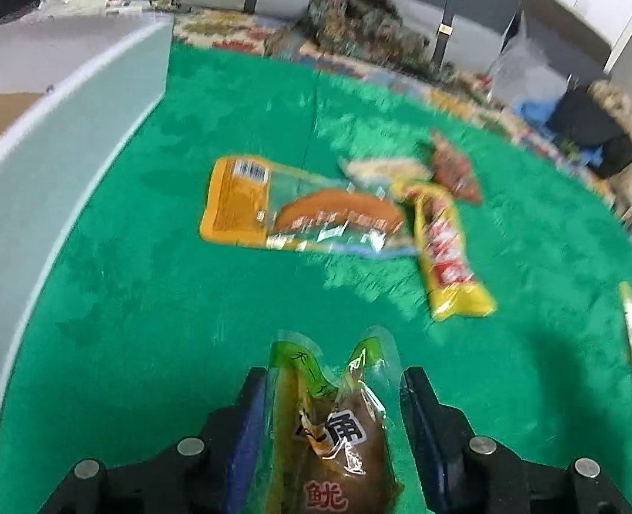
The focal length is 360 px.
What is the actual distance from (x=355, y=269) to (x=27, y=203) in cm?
22.9

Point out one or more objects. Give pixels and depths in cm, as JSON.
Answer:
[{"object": "yellow stick pack", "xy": [448, 257], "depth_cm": 27.9}, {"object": "orange sausage pack", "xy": [295, 213], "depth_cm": 27.5}, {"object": "green cloth", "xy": [154, 328], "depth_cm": 19.6}, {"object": "green squid snack pack", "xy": [330, 486], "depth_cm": 7.8}, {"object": "red pack", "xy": [454, 166], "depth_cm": 42.1}]

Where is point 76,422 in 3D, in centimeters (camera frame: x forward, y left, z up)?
(14.5, 12.7, -8.2)

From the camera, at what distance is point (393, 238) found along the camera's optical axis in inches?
11.45

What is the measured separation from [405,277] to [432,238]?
45 millimetres

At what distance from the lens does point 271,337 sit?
0.703 ft

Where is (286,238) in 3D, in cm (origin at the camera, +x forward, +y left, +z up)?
(26.6, 2.2, 1.3)

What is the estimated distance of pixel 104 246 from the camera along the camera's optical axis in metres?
0.222

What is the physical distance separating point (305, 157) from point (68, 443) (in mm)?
314

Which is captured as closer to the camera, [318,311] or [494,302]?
[318,311]

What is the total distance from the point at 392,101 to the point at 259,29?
0.615 m

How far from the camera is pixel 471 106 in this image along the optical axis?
3.163 feet

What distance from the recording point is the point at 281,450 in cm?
9.3

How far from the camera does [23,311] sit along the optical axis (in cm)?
16.5

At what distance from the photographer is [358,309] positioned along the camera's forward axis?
0.808 ft

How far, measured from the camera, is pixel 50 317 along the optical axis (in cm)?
17.7

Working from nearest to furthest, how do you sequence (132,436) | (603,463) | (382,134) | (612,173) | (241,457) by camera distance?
(241,457) → (132,436) → (603,463) → (382,134) → (612,173)

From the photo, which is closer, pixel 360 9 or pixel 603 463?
pixel 603 463
